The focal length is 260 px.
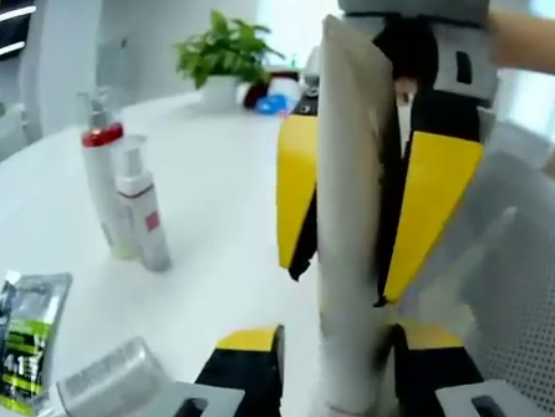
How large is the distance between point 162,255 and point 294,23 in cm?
228.1

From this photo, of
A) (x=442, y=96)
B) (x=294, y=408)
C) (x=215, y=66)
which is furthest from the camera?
(x=215, y=66)

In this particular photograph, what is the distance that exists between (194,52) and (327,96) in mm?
966

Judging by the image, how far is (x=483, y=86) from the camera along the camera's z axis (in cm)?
6.7

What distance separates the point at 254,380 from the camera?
7.1cm

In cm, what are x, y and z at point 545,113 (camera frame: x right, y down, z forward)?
(228.1, -88.8, 129.0)

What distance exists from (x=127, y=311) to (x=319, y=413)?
6.74 inches

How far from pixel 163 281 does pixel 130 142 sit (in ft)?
0.410

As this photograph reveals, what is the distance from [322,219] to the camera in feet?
0.224

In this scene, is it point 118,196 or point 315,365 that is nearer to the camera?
point 315,365

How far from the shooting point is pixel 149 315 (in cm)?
19.1

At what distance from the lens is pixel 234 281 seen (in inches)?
9.13

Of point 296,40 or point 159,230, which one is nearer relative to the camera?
point 159,230

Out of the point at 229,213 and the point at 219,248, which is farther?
the point at 229,213

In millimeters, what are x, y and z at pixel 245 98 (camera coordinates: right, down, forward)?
(-136, -418, 959)

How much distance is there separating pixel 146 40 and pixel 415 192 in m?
3.234

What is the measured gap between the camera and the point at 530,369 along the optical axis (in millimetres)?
82

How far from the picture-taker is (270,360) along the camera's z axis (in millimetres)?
81

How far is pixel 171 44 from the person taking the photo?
219.4 centimetres

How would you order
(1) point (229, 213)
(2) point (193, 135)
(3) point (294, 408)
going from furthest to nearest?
(2) point (193, 135) → (1) point (229, 213) → (3) point (294, 408)

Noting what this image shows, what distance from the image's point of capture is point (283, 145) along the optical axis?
8.3 centimetres

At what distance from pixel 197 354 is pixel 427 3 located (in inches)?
9.96

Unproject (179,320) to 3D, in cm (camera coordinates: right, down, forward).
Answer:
(-8.3, 8.8, 19.1)
